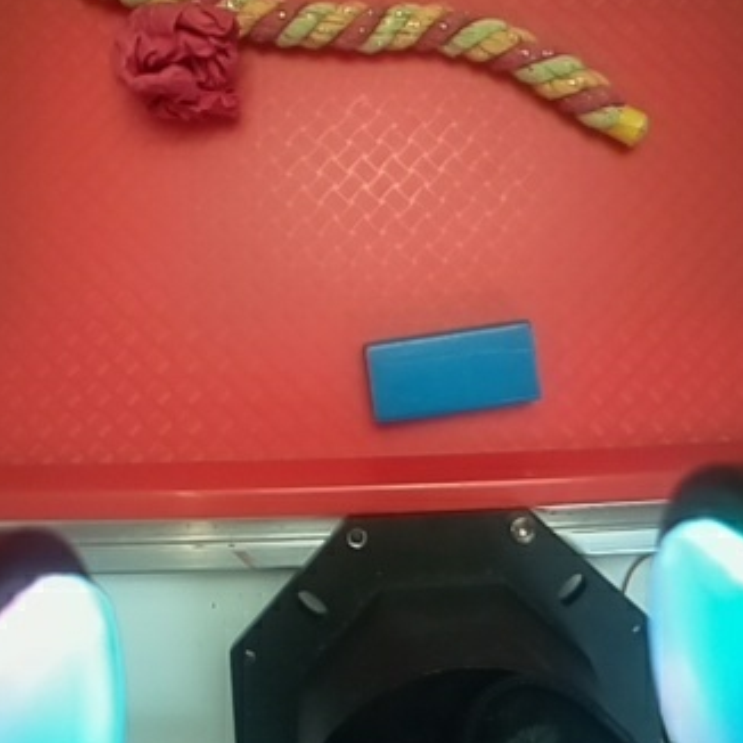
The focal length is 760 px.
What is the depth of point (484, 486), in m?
0.270
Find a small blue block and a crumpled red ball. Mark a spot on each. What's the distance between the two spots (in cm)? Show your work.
Small blue block: pixel (454, 372), depth ≈ 27.6 cm
Crumpled red ball: pixel (181, 64), depth ≈ 25.8 cm
Difference in the image plane ≈ 14.4 cm
Depth difference = 27.6 - 25.8 = 1.8 cm
Distance = sqrt(difference in the image plane^2 + depth difference^2) = sqrt(14.4^2 + 1.8^2) = 14.5 cm
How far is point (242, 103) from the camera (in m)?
0.290
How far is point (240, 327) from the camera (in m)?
0.286
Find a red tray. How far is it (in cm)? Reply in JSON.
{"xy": [379, 459], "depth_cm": 28.4}
